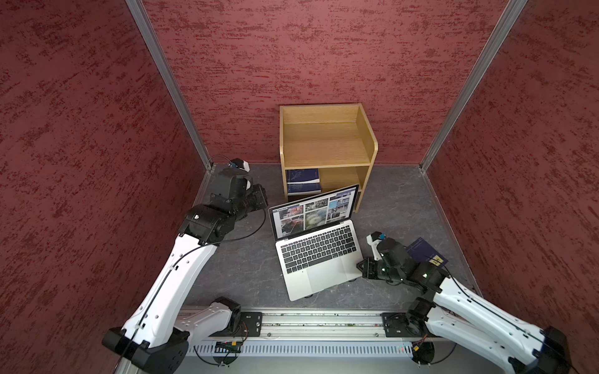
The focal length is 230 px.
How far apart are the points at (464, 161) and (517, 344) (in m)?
0.72
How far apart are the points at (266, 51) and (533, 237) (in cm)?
105.3
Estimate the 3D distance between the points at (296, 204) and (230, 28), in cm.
64.2
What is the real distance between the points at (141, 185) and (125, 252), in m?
0.22
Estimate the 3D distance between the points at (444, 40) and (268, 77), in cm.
65.1
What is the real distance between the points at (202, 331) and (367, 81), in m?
0.98
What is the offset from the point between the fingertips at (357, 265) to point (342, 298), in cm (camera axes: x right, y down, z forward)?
-5.2, 12.5, 1.9
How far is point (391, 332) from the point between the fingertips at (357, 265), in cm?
22.8
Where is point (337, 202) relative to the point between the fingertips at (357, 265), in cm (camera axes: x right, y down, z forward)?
-7.4, -22.4, -3.2
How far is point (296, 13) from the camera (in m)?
0.73
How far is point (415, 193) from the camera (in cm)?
112.2
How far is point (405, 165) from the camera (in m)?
1.23
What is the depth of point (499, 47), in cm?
79.1
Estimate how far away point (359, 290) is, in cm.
82.8
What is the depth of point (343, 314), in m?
0.79
